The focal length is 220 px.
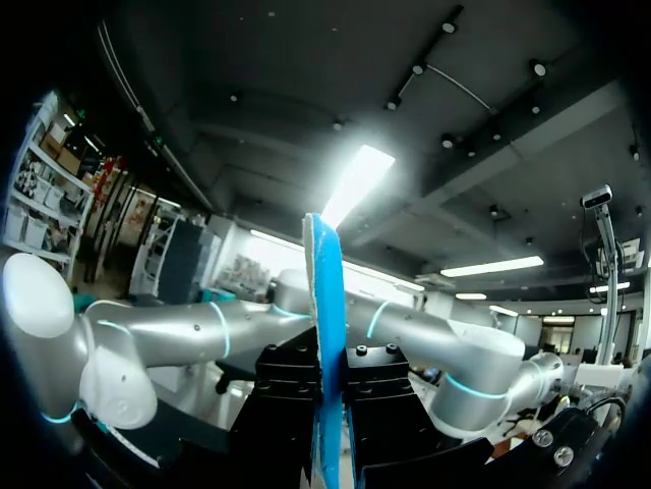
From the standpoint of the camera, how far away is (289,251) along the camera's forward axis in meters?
5.678

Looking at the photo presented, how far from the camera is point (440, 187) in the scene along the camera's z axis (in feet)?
7.171

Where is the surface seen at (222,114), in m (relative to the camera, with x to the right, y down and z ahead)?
(-1.680, -2.085, 2.513)

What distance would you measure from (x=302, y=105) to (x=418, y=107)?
52.74 inches

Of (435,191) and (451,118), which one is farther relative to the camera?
(435,191)

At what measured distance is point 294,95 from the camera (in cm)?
202.0

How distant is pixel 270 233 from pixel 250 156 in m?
2.296

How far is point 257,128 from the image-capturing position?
8.909 ft

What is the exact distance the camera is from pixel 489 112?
1.287 metres

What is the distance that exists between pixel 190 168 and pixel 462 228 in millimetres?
5183

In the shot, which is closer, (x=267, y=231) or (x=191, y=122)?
(x=191, y=122)

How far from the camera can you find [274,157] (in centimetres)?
323.8

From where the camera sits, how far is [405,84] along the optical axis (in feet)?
4.867

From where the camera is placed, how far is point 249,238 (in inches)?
219.34

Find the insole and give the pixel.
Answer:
(326, 307)

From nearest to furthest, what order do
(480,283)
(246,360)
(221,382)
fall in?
1. (221,382)
2. (246,360)
3. (480,283)

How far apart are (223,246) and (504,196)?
20.108 ft

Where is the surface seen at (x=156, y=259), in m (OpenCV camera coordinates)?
(-3.433, 0.175, 3.180)
